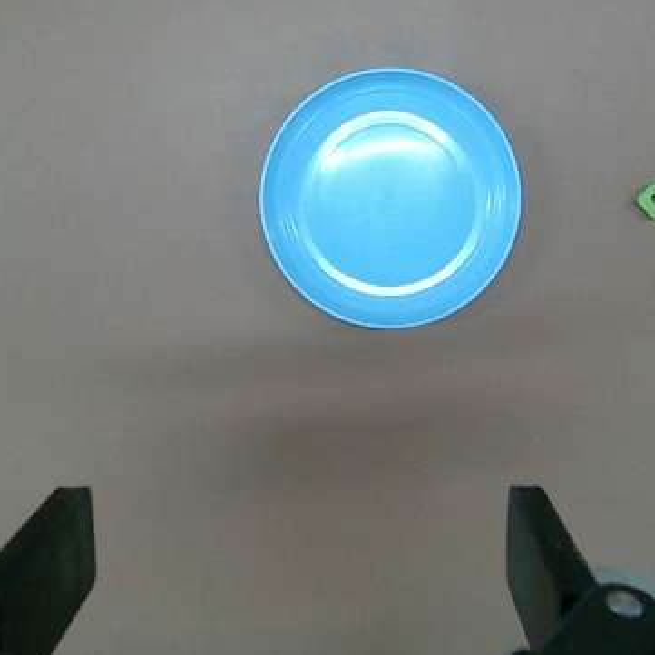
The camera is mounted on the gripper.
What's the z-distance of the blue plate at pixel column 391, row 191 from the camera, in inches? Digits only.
21.7

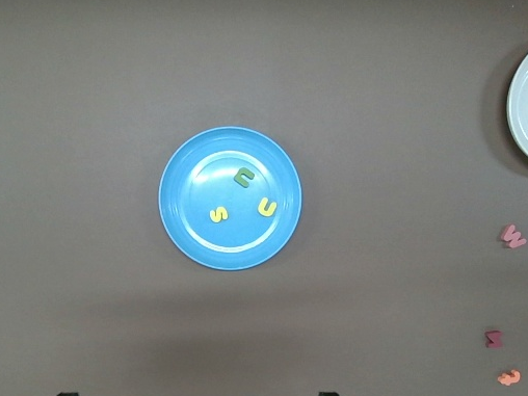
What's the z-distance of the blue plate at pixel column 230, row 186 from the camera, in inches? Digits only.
22.6

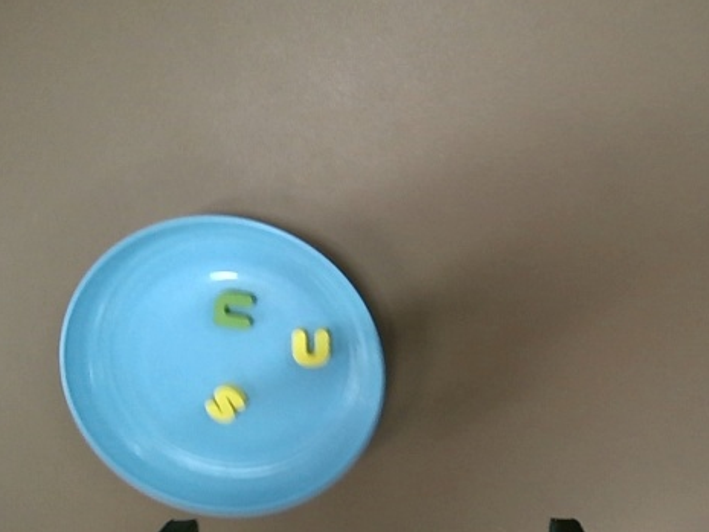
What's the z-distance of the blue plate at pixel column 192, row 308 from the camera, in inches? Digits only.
14.6

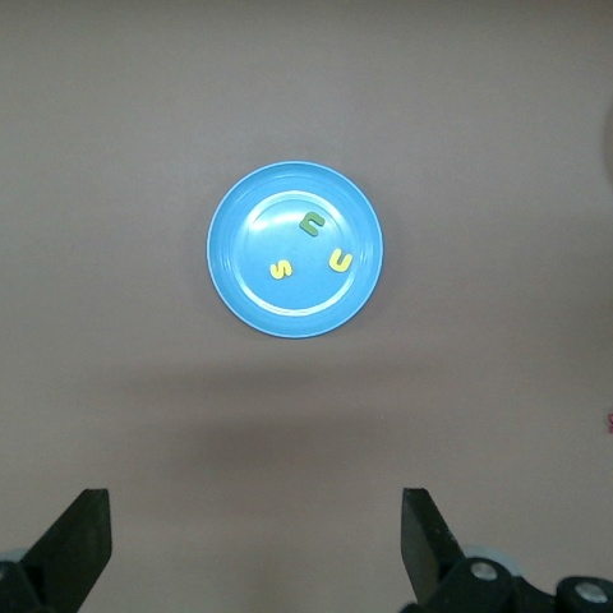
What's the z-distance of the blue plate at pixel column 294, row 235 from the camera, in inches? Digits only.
22.5

